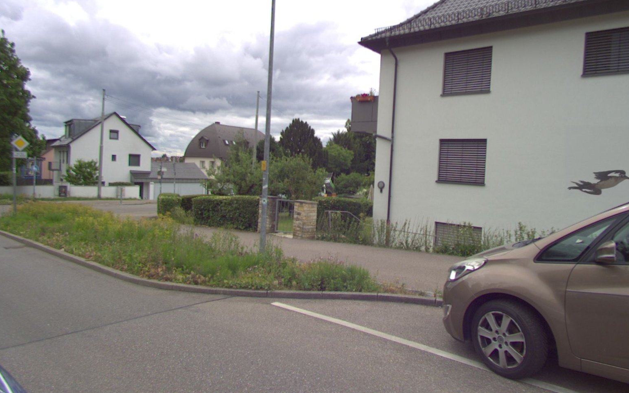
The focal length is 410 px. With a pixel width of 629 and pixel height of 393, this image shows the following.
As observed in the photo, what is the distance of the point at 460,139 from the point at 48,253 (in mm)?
11588

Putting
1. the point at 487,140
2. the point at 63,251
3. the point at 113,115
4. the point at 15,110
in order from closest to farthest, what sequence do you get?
the point at 63,251, the point at 487,140, the point at 15,110, the point at 113,115

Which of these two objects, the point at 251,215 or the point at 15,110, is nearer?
the point at 251,215

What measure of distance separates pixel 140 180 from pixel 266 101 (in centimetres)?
4047

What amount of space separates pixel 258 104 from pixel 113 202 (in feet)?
52.0

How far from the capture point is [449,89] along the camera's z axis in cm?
1304

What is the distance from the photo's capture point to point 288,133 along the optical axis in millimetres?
62450

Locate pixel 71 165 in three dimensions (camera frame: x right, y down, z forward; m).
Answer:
(-24.57, -3.06, 42.08)

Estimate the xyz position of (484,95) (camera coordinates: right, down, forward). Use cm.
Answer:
(523, -302, 1226)

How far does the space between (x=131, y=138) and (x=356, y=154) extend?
3913cm

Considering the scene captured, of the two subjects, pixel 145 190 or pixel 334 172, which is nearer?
pixel 145 190

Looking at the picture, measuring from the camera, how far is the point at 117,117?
44003 mm

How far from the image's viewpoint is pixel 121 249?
29.7 ft

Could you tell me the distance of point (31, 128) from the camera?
38191mm

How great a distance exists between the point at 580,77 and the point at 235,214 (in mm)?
11485

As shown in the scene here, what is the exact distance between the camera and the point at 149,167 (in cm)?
4668

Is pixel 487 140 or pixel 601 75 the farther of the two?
pixel 487 140

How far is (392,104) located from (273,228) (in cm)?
594

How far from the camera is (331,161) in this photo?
66.3 metres

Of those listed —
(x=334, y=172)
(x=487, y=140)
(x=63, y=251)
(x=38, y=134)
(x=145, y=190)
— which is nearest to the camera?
(x=63, y=251)

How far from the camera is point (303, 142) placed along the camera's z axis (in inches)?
2476

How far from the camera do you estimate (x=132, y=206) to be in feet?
106

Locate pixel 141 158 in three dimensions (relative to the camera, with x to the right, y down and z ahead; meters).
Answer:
(-19.34, -4.17, 46.16)
